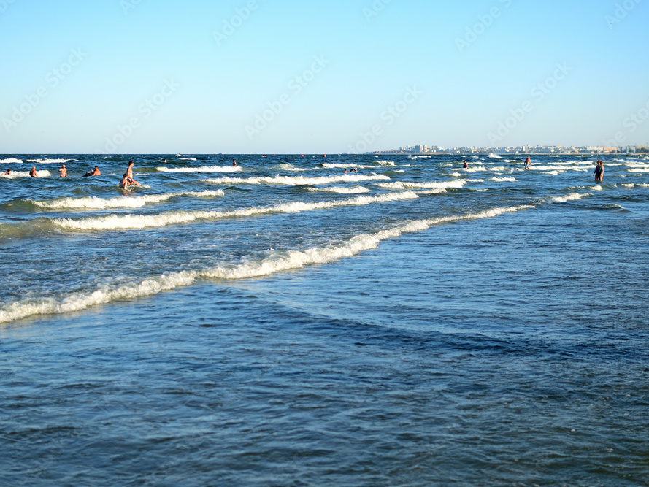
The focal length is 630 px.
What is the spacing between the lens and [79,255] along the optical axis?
11.6 meters

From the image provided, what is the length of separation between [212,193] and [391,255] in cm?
1918

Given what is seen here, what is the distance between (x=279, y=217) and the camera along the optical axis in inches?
811

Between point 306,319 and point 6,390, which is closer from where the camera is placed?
point 6,390

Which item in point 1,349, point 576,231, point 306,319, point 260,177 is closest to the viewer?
point 1,349

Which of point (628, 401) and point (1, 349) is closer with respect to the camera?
point (628, 401)

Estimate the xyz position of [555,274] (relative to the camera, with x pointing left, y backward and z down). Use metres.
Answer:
(-3.63, -9.88, 0.49)

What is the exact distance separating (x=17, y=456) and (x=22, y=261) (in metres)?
8.02

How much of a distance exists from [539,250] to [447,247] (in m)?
1.87

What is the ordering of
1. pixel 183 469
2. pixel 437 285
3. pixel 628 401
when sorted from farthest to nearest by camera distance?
pixel 437 285, pixel 628 401, pixel 183 469

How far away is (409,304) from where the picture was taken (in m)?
7.59

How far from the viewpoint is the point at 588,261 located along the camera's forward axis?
1135 centimetres

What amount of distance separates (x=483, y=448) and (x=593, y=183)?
46230 millimetres

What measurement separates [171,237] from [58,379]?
32.7 ft

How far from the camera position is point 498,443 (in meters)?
3.77

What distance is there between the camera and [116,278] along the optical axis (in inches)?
351

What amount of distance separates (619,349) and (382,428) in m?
2.92

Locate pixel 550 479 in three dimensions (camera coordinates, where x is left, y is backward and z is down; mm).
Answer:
(-1210, -3368, 1261)

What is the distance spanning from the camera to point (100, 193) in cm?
2793

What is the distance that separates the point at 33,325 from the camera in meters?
6.63

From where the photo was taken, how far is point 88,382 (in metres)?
4.83

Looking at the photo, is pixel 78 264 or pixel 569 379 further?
pixel 78 264

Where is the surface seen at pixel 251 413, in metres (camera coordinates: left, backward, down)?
(0.49, -4.22, 1.14)
